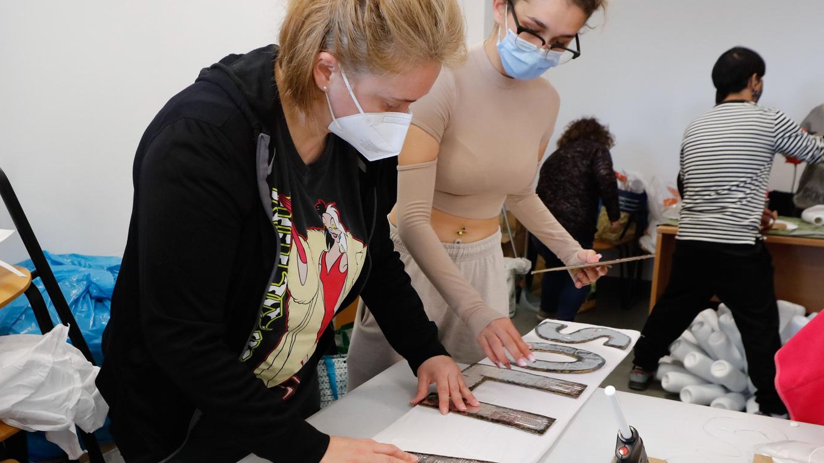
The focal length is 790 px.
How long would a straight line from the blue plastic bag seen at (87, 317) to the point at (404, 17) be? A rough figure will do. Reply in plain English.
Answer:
Looks like 127 cm.
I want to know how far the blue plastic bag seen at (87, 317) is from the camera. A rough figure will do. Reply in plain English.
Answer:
Somewhere near 183 cm.
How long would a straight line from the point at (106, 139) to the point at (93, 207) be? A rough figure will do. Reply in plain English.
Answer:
19 cm
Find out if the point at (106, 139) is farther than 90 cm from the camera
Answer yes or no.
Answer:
yes
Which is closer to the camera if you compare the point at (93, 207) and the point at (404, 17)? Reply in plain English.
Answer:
Should be the point at (404, 17).
